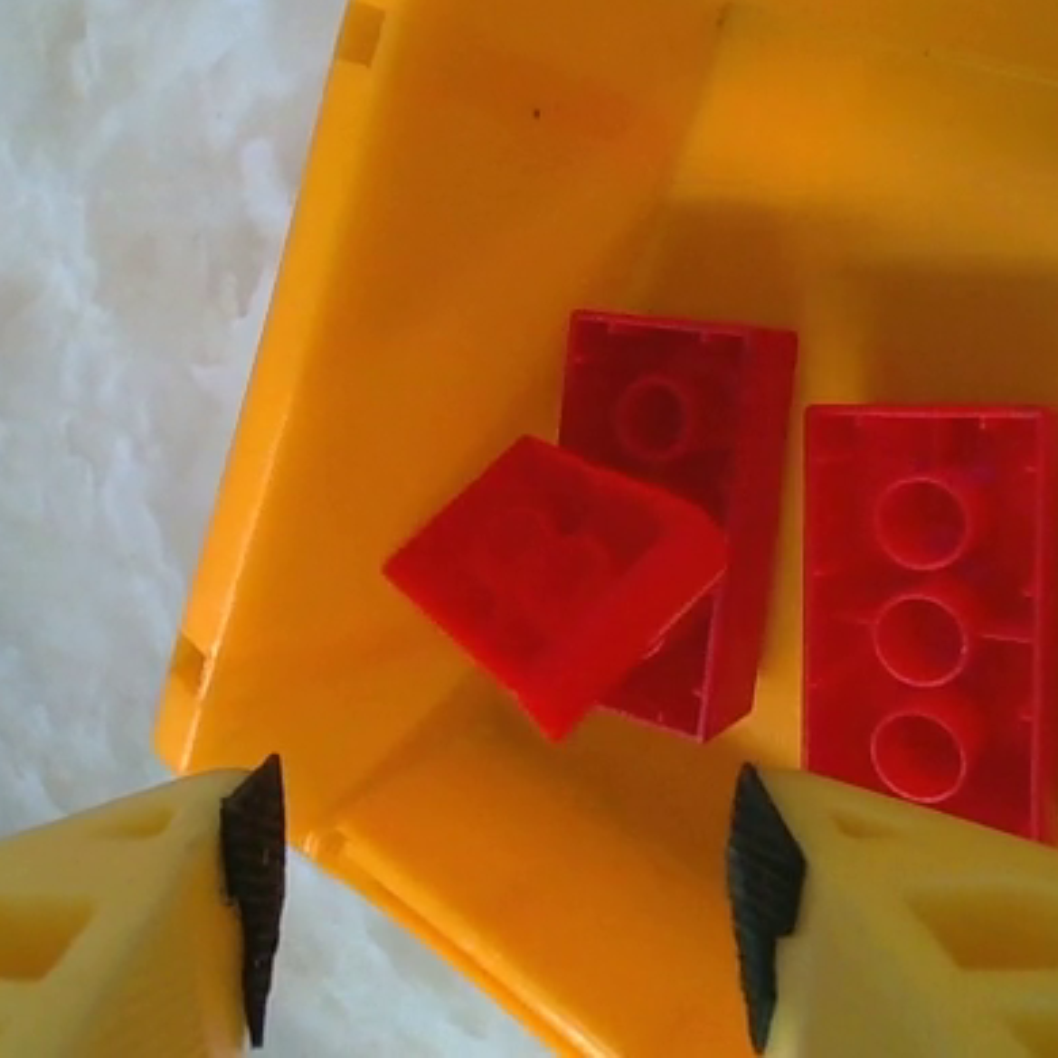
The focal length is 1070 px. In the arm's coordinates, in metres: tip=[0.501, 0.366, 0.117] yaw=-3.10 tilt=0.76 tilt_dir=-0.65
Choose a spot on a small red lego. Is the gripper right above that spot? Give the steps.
Small red lego: pixel (554, 571)
Going straight down, the gripper lands at: (807, 663)
Offset right in the image ≈ -0.030 m
Offset up in the image ≈ 0.013 m
Image right, in the arm's axes = (cos(yaw), sin(yaw)) = (cos(-3.10), sin(-3.10)) = (-0.999, -0.042)
Image up, in the arm's axes = (-sin(yaw), cos(yaw)) = (0.042, -0.999)
Move = offset right · image right + offset up · image up = -0.030 · (-0.999, -0.042) + 0.013 · (0.042, -0.999) = (0.031, -0.012) m
Target = tip + move = (0.501, 0.366) + (0.031, -0.012) = (0.532, 0.354) m
Distance to move = √(0.031² + (-0.012)²) = 0.033 m
Lined up (within 0.02 m)? 0.033 ≥ 0.02, so no
